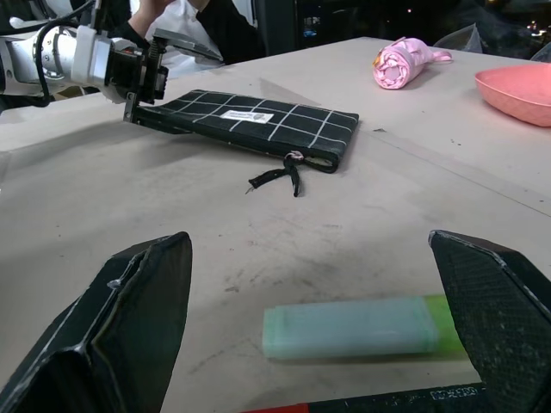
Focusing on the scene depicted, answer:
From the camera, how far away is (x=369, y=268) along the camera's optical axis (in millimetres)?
200

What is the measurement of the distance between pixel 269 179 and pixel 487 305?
9.08 inches

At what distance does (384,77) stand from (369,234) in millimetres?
318

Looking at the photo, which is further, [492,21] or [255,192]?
[492,21]

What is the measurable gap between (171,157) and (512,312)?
1.085 ft

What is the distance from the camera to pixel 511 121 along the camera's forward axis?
35.1cm

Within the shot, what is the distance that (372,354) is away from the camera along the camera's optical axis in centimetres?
15.4

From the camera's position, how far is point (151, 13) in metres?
0.812

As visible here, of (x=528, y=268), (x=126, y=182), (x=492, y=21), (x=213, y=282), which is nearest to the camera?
(x=528, y=268)

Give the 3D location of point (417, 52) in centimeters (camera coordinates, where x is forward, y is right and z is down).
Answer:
(45.4, 19.7, -21.2)

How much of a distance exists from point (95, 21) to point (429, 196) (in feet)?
1.084

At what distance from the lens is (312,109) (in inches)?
14.41

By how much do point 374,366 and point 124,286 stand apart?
0.126m

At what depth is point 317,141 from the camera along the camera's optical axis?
305mm

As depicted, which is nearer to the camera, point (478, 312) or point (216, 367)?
point (478, 312)

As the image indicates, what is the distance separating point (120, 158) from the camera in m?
0.364

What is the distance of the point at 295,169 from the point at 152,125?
0.162 meters

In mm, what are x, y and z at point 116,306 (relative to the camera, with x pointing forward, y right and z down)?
(61, -28, 18)

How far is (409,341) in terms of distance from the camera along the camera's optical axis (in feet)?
0.496

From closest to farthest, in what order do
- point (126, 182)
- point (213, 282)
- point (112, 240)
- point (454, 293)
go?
point (454, 293) → point (213, 282) → point (112, 240) → point (126, 182)

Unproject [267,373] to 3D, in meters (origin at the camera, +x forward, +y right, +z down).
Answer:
(0.152, -0.002, 0.075)

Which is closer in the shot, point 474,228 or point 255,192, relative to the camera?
point 474,228

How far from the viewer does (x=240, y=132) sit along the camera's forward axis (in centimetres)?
31.7
